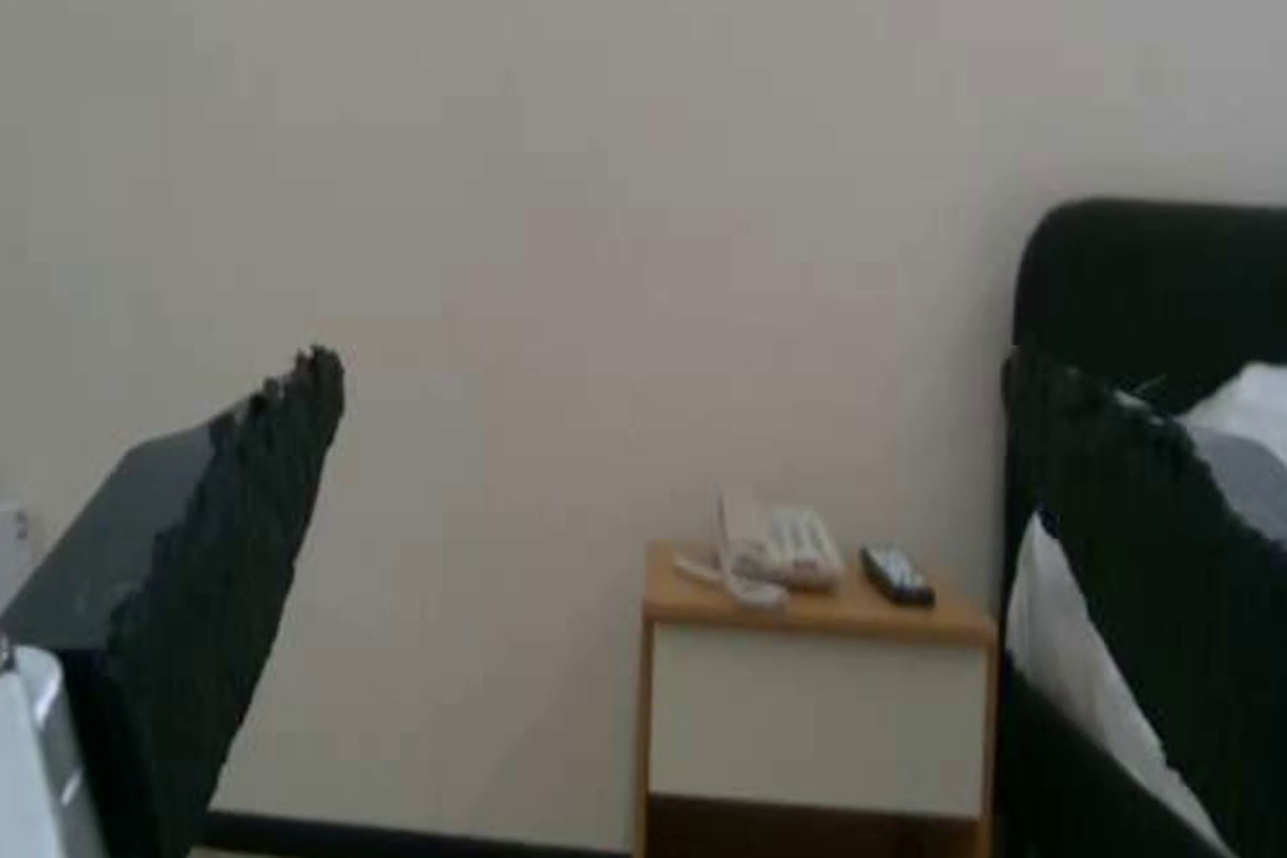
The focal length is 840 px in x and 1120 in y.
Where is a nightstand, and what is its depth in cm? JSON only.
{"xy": [811, 734], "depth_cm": 91.2}
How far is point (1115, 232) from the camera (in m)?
1.17
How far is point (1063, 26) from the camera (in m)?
1.22
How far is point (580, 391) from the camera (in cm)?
127.7
